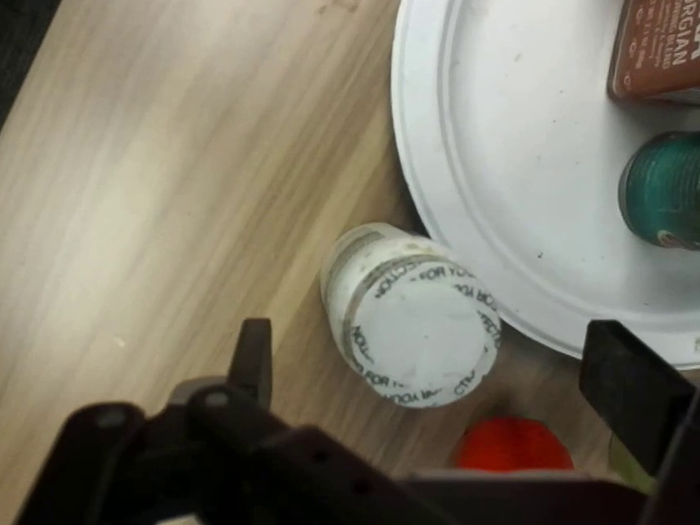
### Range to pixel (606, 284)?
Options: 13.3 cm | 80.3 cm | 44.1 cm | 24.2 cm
24.2 cm

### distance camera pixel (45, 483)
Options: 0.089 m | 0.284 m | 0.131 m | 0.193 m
0.089 m

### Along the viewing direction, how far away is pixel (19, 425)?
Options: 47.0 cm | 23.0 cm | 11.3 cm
23.0 cm

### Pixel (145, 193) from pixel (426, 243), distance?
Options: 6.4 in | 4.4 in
4.4 in

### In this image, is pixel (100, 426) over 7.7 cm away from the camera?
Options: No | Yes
Yes

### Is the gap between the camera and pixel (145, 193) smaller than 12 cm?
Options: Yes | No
No

